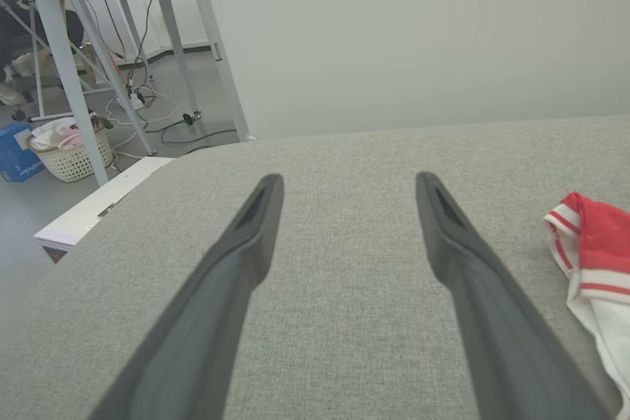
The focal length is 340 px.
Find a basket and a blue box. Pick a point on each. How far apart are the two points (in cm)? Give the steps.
Basket: at (69, 163), depth ≈ 118.8 cm
Blue box: at (16, 161), depth ≈ 127.7 cm
Gap in the image plane ≈ 29.5 cm
Depth gap = 127.7 − 118.8 = 8.9 cm
Total distance = √(gap in the image plane² + depth gap²) = √(29.5² + 8.9²) = 30.8 cm
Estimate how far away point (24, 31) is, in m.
1.85
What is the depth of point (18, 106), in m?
2.00
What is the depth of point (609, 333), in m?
0.19
